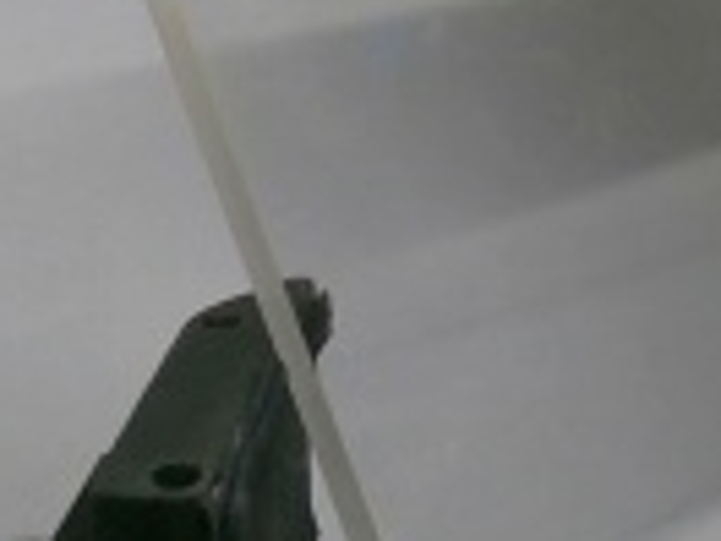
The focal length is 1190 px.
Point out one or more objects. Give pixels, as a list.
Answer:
- sheet (505, 122)

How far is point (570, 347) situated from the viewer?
18.8cm

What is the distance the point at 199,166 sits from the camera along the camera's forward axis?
0.655 feet

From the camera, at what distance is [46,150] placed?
0.636 feet

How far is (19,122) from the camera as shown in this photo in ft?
0.64

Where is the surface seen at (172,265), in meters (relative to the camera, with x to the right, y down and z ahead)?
(-0.029, -0.001, 0.184)

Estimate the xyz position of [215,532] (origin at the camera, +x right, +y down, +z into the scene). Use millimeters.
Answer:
(-9, 16, 72)

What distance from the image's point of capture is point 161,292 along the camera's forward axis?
0.18 m

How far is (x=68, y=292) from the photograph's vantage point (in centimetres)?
17.6

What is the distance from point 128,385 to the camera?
0.552 feet

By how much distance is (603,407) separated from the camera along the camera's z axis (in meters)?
0.19
